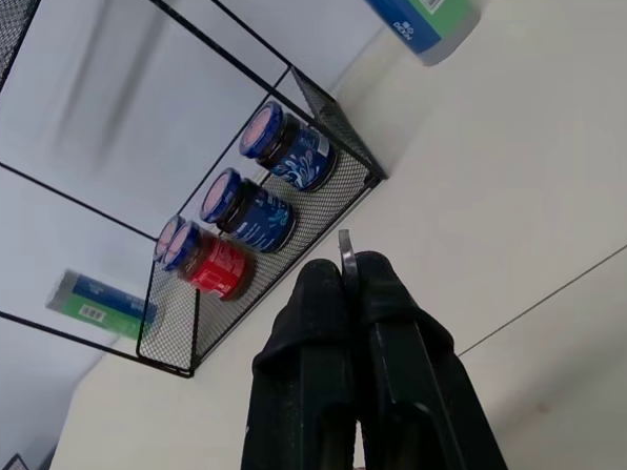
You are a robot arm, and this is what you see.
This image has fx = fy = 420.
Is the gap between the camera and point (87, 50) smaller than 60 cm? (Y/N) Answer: Y
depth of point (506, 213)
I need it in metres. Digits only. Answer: 0.237
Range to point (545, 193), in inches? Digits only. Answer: 8.9
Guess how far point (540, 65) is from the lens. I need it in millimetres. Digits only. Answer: 275
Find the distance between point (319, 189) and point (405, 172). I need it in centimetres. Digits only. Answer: 11.1
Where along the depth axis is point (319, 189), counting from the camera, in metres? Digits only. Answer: 0.416
